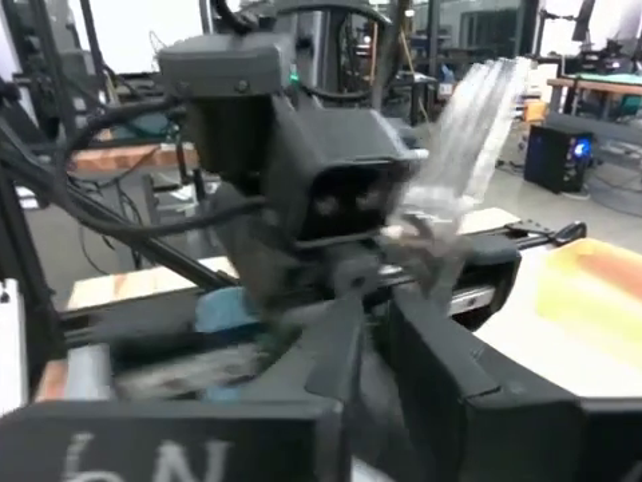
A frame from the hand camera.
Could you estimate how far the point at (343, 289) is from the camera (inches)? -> approx. 6.8 in
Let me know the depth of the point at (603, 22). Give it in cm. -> approx. 369.1 cm
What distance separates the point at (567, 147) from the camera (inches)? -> approx. 122.2 in
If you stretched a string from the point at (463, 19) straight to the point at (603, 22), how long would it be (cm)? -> approx. 156.5 cm
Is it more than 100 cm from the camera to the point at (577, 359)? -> nope
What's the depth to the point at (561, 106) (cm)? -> approx. 361.3 cm
